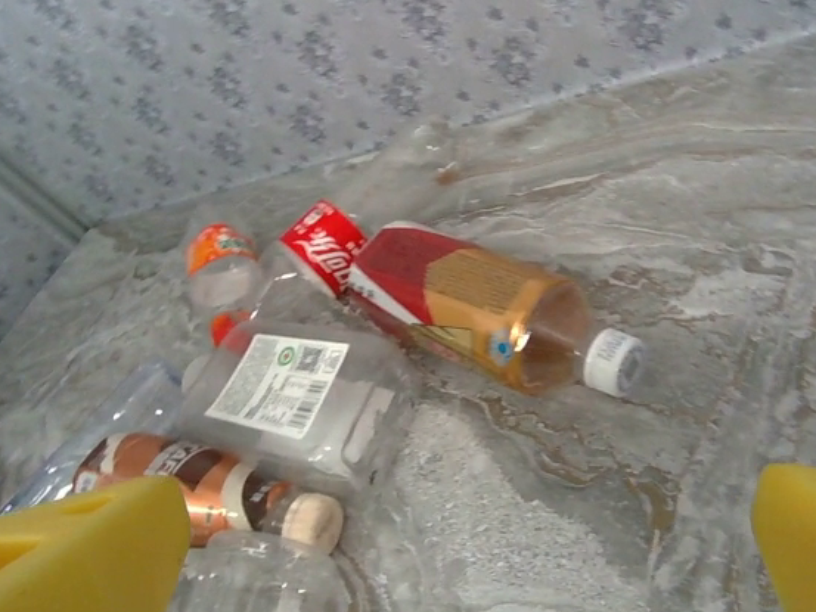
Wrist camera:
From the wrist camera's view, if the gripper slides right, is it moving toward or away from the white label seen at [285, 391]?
away from

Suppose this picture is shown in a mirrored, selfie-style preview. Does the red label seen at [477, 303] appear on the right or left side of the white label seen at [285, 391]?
left

